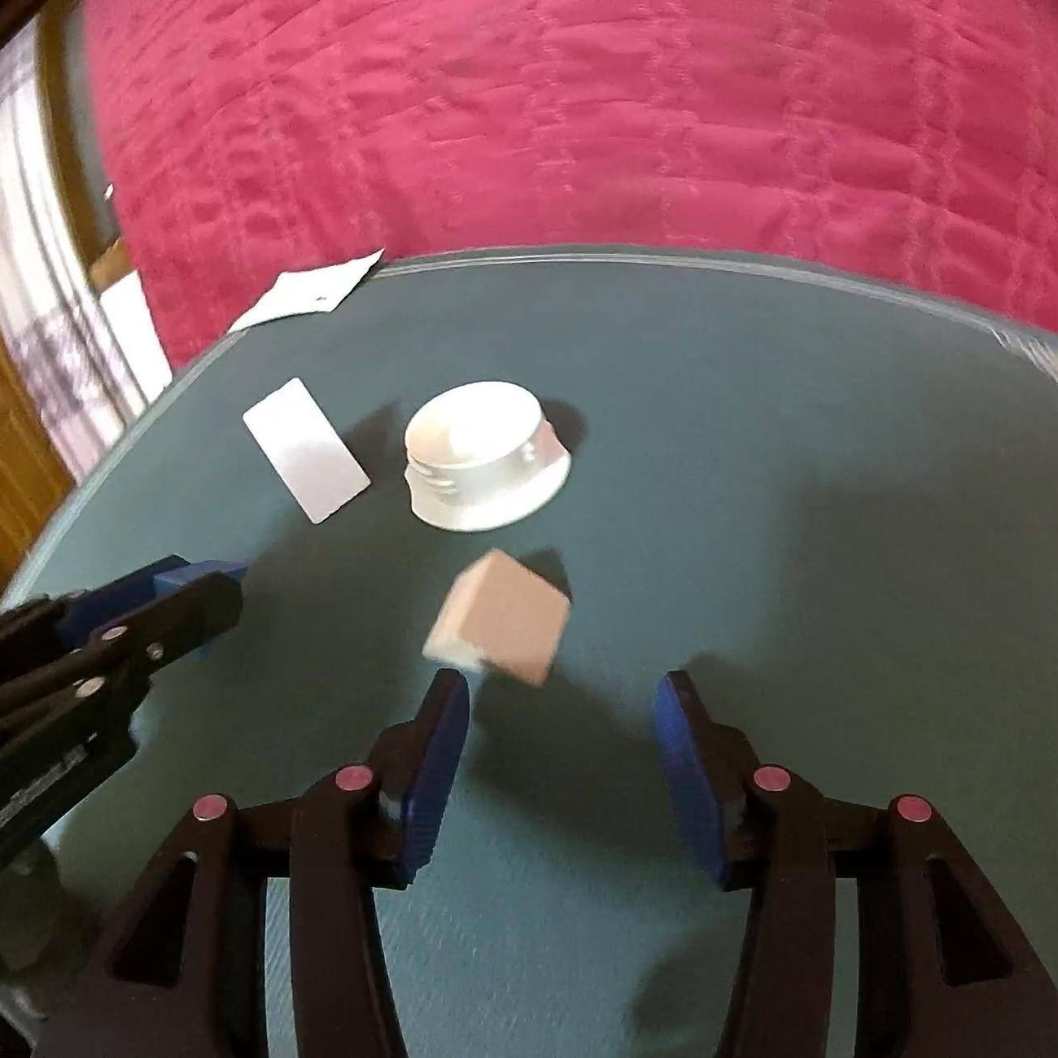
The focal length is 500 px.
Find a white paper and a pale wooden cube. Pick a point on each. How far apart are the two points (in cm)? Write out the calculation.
White paper: pixel (288, 424), depth ≈ 18.3 cm
Pale wooden cube: pixel (500, 618), depth ≈ 13.3 cm
Gap in the image plane ≈ 12.0 cm
Depth gap = 18.3 - 13.3 = 5.0 cm
Straight-line distance = √(gap in the image plane² + depth gap²) = √(12.0² + 5.0²) = 13.0 cm
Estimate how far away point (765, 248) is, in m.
0.314
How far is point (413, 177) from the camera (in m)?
0.346
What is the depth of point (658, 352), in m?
0.234
